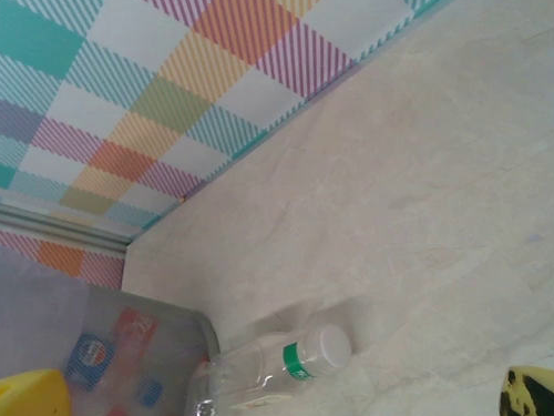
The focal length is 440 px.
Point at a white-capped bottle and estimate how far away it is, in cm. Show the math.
Position in the image: (260, 374)
Endpoints: (271, 334), (289, 397)
Size in the image = sqrt((289 - 271)^2 + (397 - 334)^2) = 66 px
True size: about 6.1 cm
Depth = focal length * true size / size in the image = 440 * 6.1 / 66 = 40.7 cm
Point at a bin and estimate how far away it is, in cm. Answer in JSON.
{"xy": [9, 316], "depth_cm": 40.4}
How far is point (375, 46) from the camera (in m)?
0.51
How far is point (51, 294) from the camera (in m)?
0.45
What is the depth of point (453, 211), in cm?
35.4
